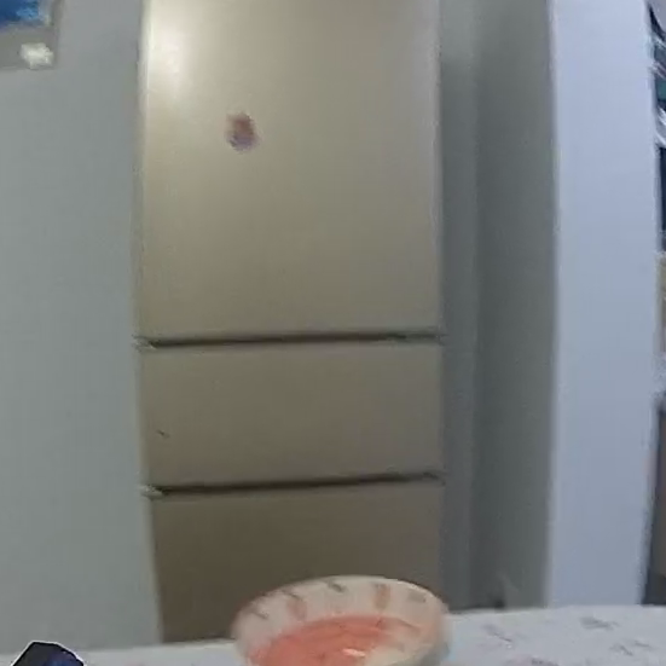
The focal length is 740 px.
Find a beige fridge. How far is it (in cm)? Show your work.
Position in the image: (287, 236)
Edge pixels: (137, 275), (438, 271)
Span in pixels = sqrt((438 - 137)^2 + (275 - 271)^2) = 301 px
Physical span: about 50.9 cm
Distance from the camera = focal length * physical span / span in pixels = 740 * 50.9 / 301 = 125.1 cm
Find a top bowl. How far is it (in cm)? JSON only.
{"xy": [334, 640], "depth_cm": 46.1}
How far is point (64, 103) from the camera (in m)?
1.502
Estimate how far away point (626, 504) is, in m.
1.503
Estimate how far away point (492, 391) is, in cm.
174.9
